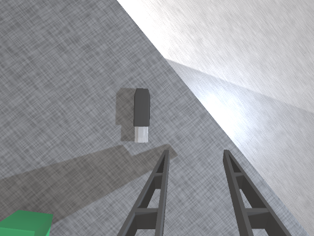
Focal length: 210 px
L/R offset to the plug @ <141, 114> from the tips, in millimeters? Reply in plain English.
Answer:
Compared with the fingertips, the plug @ <141, 114> sits off to the side by 49 millimeters to the left.
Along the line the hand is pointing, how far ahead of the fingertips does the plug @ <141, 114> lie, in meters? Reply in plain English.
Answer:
The along-axis distance from the fingertips to the plug @ <141, 114> works out to 0.026 meters.
